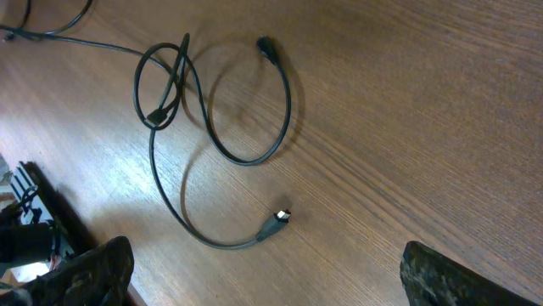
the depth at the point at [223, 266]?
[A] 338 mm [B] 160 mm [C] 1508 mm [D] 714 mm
A
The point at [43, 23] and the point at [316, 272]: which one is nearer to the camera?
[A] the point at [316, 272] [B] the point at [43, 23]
A
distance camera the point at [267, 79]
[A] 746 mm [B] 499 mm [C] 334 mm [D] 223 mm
C
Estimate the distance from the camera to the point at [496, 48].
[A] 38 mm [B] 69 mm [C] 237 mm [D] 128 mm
C
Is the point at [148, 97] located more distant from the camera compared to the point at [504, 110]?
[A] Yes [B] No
A
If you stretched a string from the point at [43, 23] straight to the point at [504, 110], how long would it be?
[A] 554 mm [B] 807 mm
B
